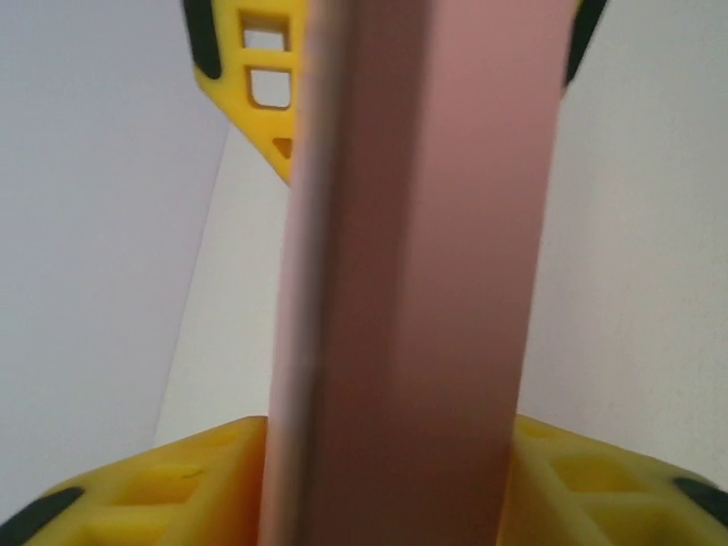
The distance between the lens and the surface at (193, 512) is 6 cm.
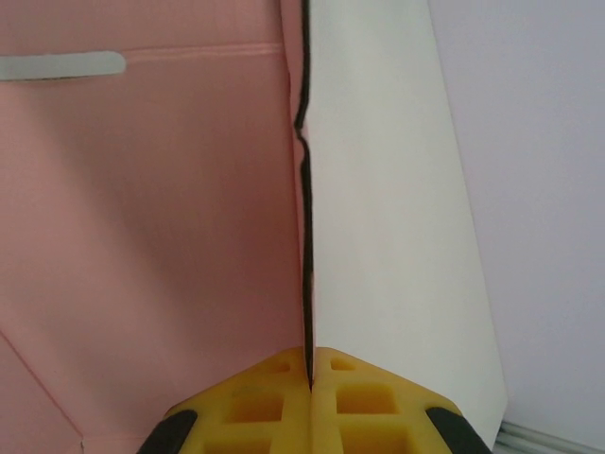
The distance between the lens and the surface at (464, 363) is 47 cm.
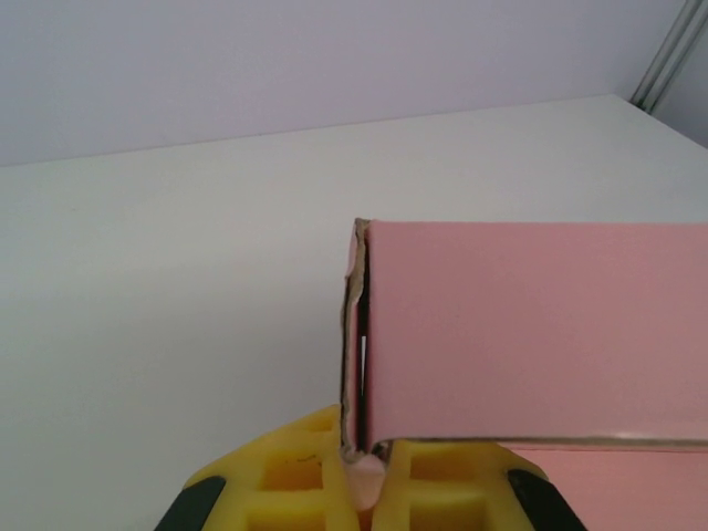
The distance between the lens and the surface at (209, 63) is 45 cm.
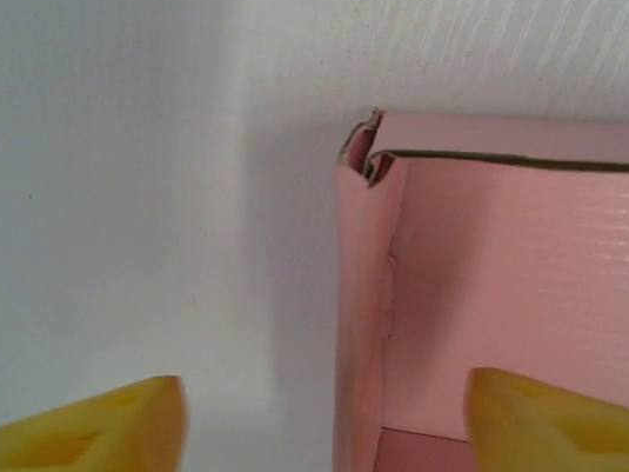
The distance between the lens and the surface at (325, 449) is 15 cm.
